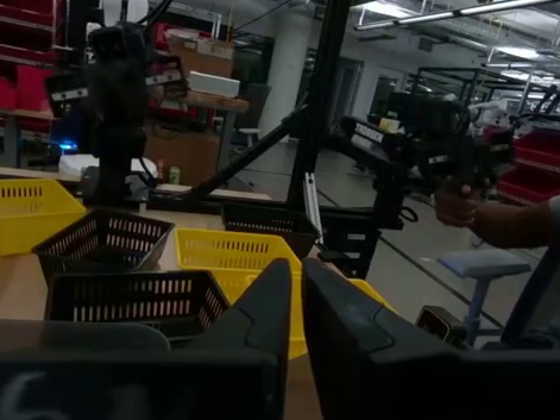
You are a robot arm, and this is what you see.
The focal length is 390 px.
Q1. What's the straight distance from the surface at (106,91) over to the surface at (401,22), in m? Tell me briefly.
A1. Somewhere around 4.403 m.

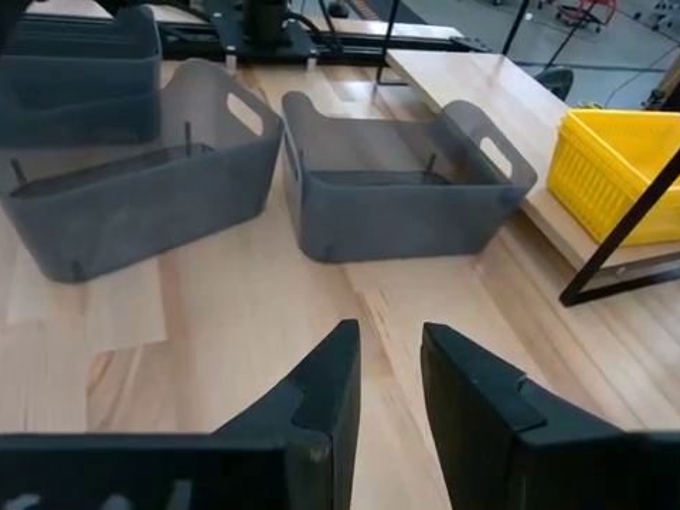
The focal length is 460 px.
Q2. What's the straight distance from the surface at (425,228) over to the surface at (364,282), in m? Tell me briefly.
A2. Somewhere around 0.066 m.

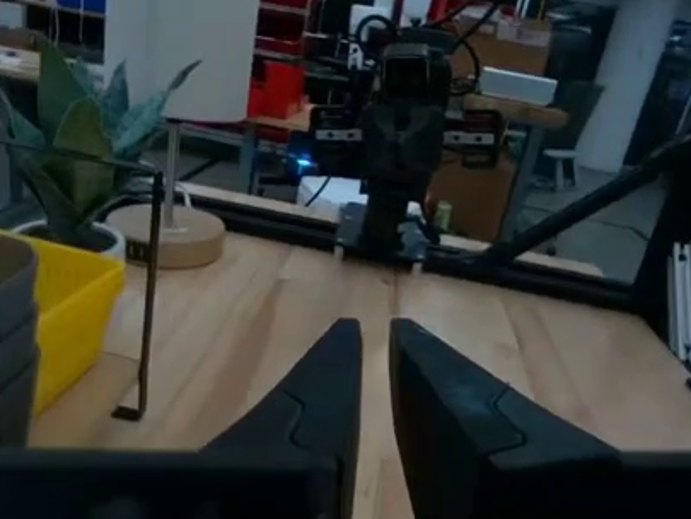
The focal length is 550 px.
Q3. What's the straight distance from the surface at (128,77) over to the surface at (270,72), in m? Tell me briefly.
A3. Somewhere around 2.185 m.

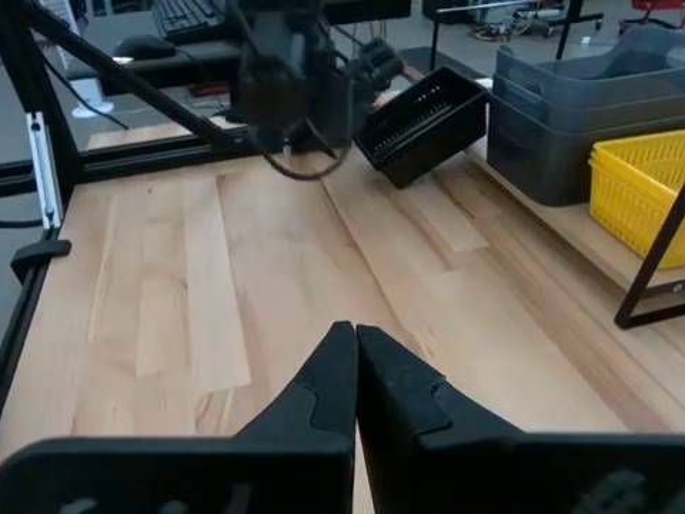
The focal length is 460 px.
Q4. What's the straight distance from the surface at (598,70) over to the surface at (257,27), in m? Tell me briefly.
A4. Somewhere around 0.375 m.

